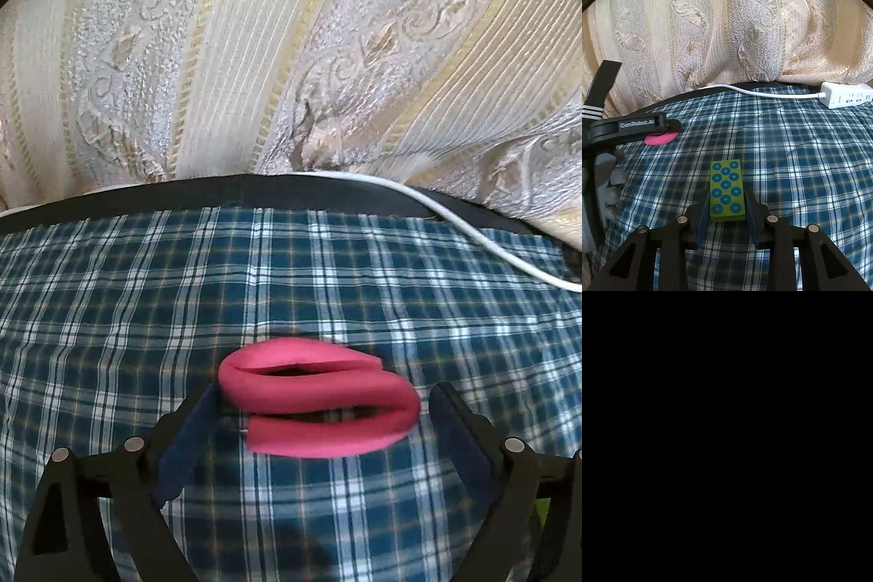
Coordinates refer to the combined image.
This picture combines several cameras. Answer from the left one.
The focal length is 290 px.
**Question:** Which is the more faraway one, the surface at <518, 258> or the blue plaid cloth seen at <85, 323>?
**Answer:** The surface at <518, 258>

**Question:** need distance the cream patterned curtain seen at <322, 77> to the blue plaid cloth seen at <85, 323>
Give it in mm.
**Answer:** 206mm

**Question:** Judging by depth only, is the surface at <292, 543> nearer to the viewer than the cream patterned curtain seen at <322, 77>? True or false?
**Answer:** True

